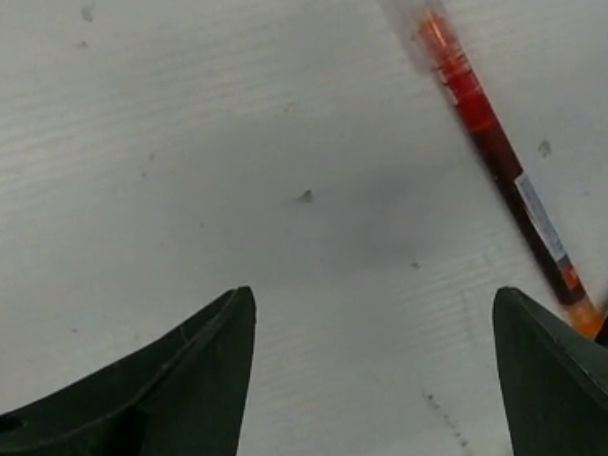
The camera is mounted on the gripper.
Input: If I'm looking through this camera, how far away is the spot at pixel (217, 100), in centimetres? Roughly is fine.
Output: 20 centimetres
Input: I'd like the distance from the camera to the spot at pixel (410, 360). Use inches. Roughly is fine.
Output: 8 inches
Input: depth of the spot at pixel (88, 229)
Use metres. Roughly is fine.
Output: 0.21 metres
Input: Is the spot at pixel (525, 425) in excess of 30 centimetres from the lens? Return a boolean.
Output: false
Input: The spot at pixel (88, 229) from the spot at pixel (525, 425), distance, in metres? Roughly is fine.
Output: 0.14 metres
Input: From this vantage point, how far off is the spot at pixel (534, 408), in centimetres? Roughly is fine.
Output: 11 centimetres
